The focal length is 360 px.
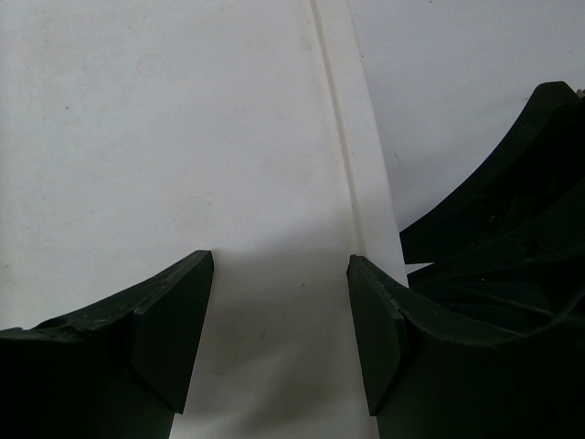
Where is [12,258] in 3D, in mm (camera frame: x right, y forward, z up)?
(-114, 145, -15)

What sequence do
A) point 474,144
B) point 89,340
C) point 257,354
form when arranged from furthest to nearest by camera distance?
point 474,144, point 257,354, point 89,340

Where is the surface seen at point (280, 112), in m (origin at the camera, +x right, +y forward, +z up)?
(-0.005, 0.159, 0.049)

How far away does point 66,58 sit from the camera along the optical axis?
0.164 m

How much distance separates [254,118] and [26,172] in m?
0.100

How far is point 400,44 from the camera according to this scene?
0.424 m

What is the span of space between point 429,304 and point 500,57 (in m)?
0.443

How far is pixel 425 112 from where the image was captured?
0.409 meters

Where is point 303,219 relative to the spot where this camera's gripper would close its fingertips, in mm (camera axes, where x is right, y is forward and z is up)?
(10, 1, 18)

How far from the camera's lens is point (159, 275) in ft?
0.374

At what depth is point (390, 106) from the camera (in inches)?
16.18

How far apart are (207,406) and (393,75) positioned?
0.399 meters

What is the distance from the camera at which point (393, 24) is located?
42.9 cm

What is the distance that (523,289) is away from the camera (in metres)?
0.158

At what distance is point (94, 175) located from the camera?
15.3 centimetres

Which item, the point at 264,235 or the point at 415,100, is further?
the point at 415,100

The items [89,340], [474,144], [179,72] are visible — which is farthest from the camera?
[474,144]

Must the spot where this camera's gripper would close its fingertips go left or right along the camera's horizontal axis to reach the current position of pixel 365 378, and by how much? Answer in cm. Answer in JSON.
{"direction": "right", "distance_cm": 2.9}

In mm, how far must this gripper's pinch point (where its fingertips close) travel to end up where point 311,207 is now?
27

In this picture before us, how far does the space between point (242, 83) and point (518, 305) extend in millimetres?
160

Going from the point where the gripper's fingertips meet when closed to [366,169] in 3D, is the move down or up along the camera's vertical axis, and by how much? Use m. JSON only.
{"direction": "up", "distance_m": 0.039}

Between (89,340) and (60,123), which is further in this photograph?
(60,123)

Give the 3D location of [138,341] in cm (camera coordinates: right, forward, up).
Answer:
(-3.5, 8.2, -2.7)

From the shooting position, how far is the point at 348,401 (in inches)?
5.50

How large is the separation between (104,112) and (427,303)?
152mm

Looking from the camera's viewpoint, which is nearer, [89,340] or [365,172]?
[89,340]

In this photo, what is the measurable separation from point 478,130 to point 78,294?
41.6 centimetres
